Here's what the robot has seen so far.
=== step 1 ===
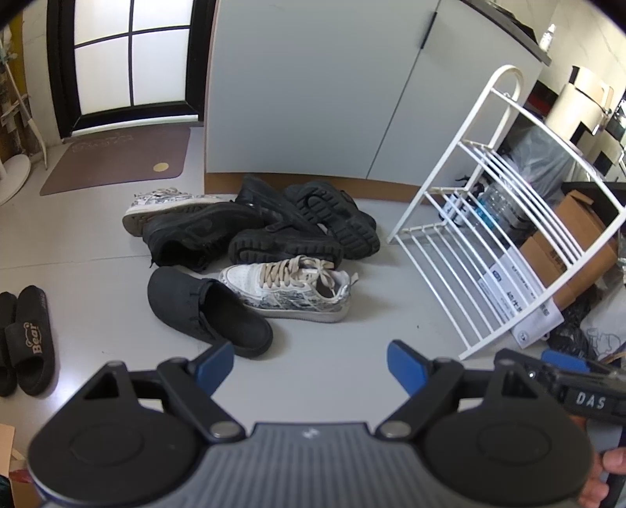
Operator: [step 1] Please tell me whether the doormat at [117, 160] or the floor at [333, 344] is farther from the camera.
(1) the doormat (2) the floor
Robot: 1
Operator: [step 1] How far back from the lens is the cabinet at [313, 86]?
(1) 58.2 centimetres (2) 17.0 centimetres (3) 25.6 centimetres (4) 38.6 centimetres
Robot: 1
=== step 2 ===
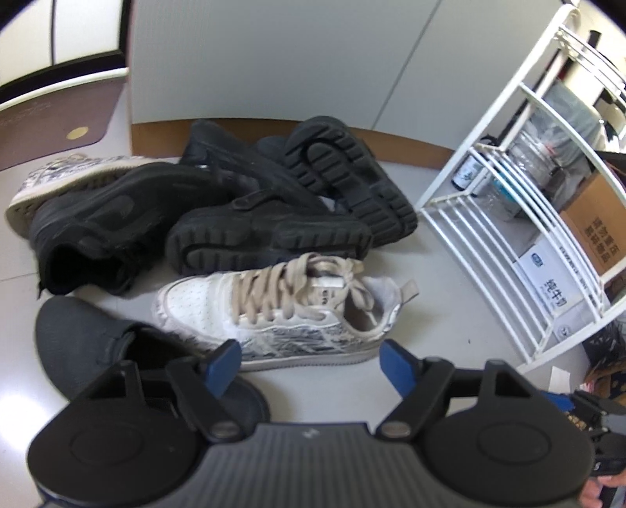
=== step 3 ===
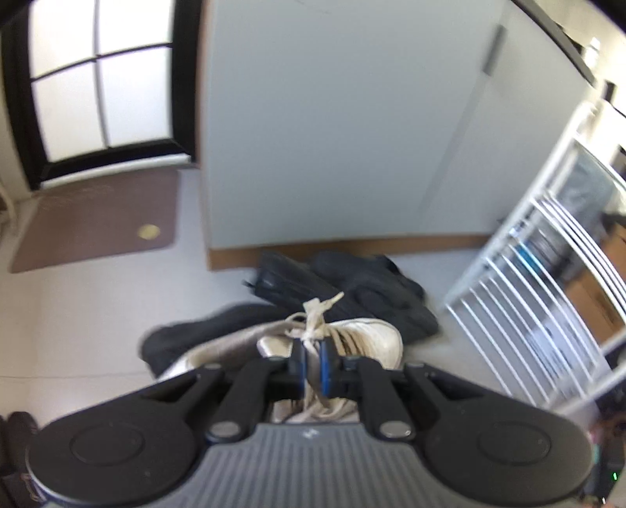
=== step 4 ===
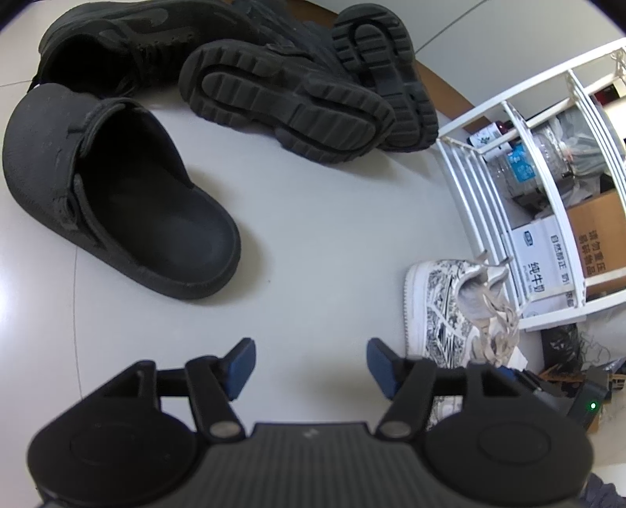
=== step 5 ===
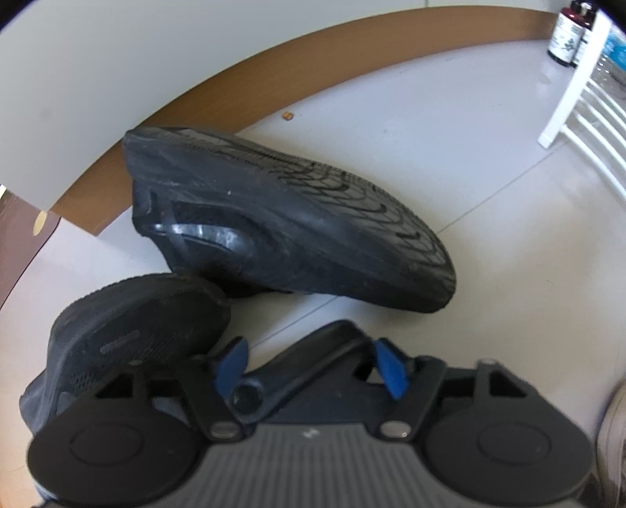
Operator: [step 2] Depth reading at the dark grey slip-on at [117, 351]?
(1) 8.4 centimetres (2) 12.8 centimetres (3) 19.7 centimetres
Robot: 3
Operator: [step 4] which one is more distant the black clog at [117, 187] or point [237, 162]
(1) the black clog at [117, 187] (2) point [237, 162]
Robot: 2
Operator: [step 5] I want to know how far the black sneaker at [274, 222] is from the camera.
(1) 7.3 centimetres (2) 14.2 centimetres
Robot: 2
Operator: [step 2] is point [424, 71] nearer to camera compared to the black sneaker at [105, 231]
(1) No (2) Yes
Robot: 1
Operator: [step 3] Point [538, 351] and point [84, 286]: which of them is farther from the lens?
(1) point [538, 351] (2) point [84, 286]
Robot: 1
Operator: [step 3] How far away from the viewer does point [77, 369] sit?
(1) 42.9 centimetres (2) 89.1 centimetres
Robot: 1
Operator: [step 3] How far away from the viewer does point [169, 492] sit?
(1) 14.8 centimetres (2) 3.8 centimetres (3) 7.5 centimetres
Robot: 2
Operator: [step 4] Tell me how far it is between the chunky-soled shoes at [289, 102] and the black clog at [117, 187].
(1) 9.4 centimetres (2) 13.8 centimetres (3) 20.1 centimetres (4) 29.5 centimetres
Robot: 3
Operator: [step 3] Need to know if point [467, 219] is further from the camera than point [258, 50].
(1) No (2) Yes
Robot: 2
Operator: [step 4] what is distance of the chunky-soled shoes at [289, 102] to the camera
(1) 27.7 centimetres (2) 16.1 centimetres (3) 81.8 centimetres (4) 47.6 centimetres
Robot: 1
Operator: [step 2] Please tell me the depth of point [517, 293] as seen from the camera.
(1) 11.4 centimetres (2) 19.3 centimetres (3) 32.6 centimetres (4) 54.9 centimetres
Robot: 4
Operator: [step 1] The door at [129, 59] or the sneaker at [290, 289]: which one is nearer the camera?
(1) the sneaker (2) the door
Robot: 1
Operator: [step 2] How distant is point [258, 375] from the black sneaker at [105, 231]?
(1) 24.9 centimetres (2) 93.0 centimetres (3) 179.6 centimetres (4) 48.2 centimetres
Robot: 1
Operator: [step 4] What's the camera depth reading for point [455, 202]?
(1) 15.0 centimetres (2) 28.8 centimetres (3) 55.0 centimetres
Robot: 3
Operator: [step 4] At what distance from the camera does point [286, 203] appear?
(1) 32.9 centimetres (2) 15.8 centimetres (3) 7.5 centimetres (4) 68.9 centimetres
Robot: 1
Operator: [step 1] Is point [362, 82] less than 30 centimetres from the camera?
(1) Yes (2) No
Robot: 2
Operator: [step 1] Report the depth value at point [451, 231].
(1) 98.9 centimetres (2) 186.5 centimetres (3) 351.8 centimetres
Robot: 1
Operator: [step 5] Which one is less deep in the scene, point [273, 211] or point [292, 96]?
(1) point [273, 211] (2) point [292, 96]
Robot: 1
